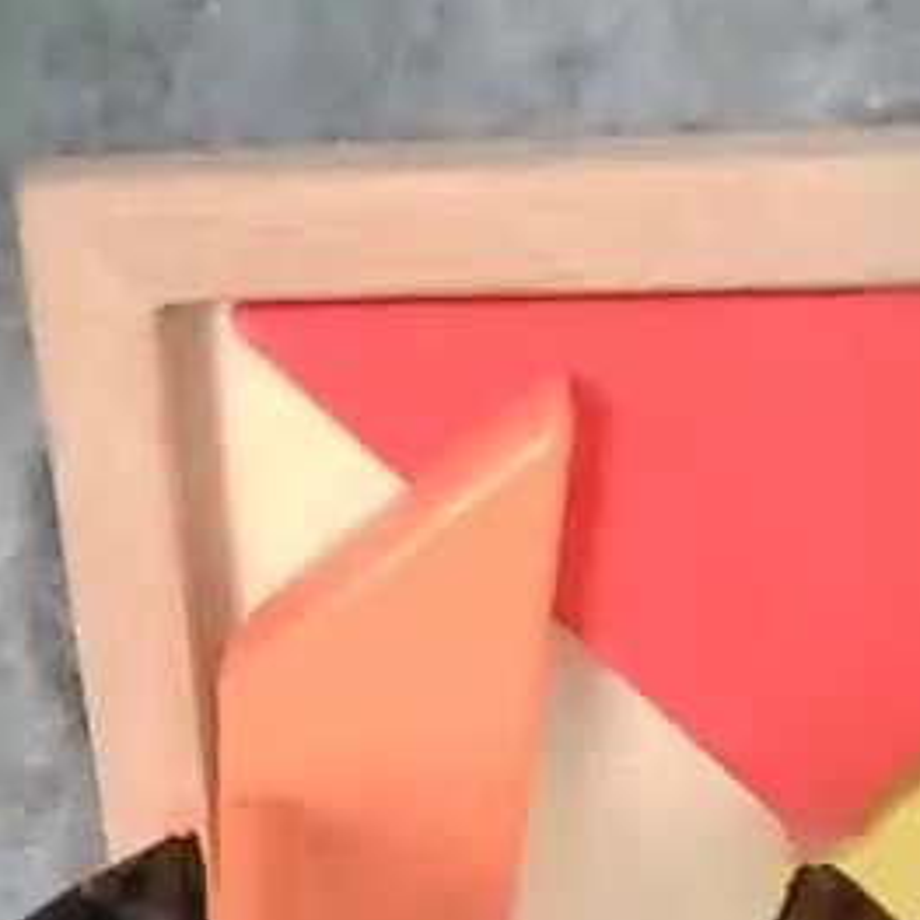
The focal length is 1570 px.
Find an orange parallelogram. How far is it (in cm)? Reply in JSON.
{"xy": [376, 750], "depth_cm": 13.7}
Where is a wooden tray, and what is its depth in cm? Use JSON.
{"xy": [103, 680], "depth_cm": 14.0}
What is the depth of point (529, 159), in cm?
12.1
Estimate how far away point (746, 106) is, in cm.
12.3
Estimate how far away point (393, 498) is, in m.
0.13
